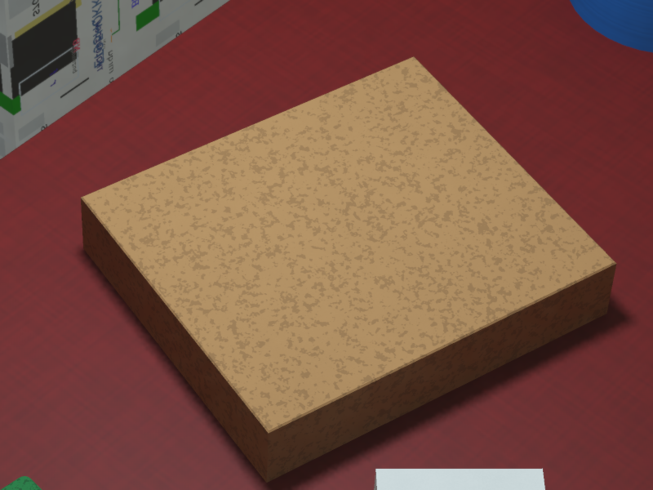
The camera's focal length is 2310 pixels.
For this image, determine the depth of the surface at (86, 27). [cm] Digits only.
225.8
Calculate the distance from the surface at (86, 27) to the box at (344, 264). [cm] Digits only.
120.4
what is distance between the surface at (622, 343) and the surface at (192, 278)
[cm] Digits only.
21.2
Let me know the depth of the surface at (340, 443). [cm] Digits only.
107.1
